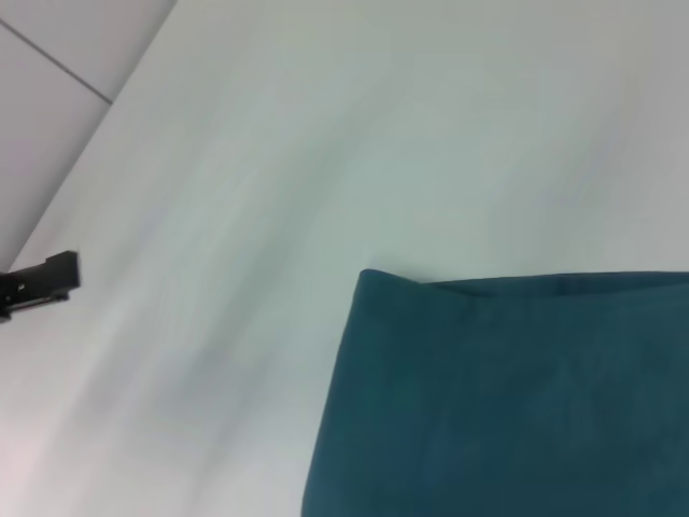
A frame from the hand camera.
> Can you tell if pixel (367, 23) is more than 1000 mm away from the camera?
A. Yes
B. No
B. No
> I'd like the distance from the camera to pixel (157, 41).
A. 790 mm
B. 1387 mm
A. 790 mm
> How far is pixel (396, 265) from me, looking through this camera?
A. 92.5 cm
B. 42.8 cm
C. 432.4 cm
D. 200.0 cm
B. 42.8 cm
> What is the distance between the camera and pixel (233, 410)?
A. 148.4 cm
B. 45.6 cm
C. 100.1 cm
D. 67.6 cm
B. 45.6 cm
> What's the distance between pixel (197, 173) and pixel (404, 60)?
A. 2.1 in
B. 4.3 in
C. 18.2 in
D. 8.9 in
D. 8.9 in
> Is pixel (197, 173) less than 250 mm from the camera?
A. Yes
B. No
B. No
